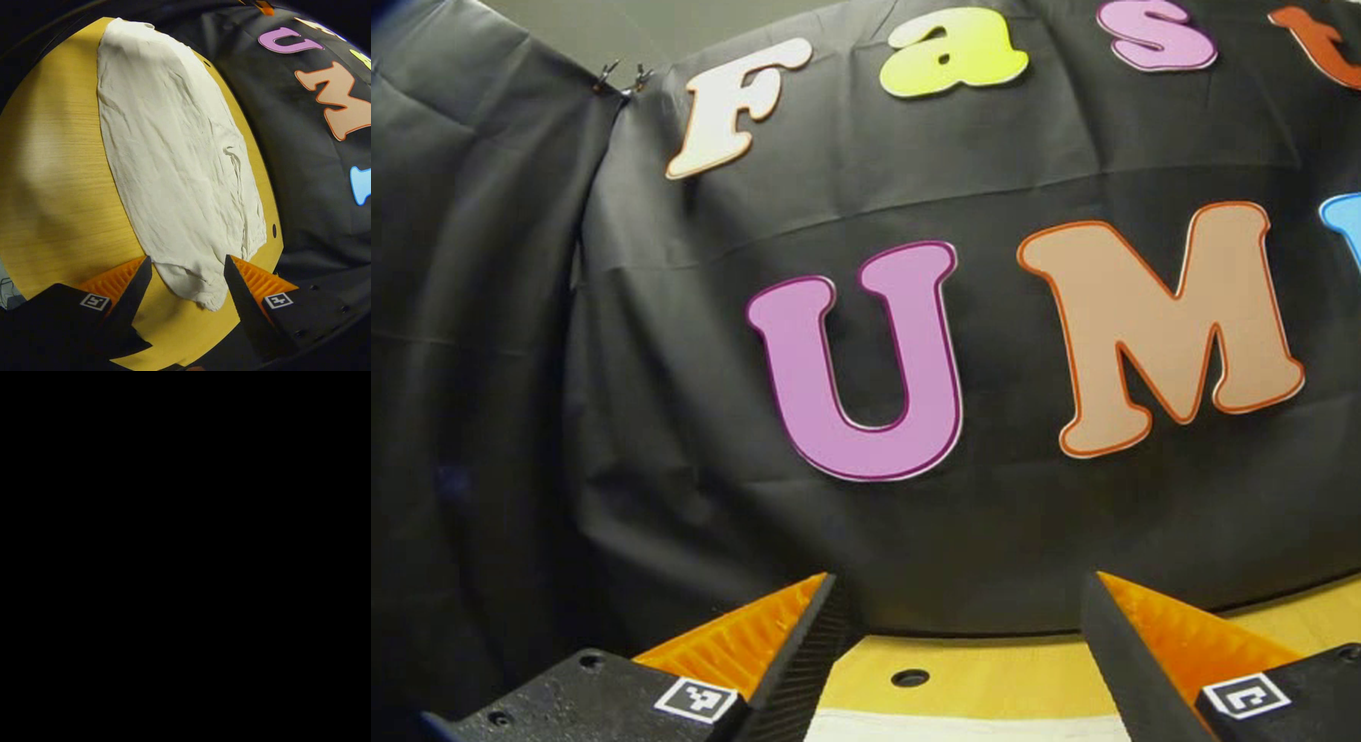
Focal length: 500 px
Seen from the camera, pixel x=1339, y=301 lies at a depth of 39 centimetres.
The camera is separated from the wall at pixel x=983, y=174 by 56 centimetres.
Pixel x=1009, y=355 lies at roughly 52 centimetres from the camera.
